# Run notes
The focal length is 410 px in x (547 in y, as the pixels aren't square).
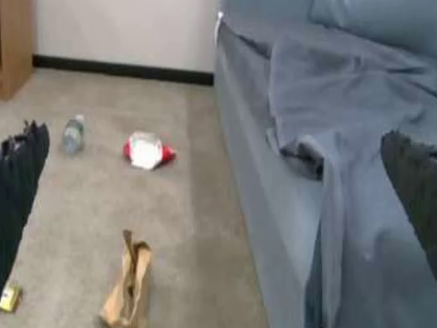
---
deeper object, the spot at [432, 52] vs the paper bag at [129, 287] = The spot at [432, 52].
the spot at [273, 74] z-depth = 79 centimetres.
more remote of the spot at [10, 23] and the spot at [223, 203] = The spot at [10, 23].
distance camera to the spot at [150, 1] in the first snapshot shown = 179 centimetres.
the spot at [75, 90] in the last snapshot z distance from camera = 164 centimetres.
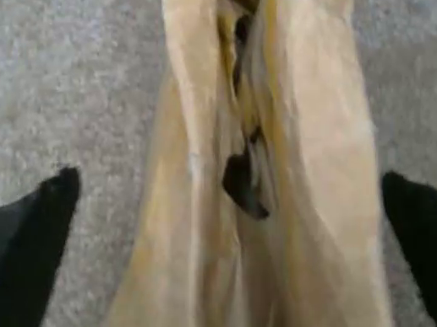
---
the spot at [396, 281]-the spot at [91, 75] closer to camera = The spot at [396, 281].
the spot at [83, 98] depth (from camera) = 19 centimetres.
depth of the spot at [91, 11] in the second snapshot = 21 centimetres.
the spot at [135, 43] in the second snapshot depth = 20 centimetres.
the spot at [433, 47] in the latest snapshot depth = 20 centimetres.
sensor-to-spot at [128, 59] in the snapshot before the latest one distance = 185 centimetres.
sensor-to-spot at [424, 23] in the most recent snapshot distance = 20 centimetres.
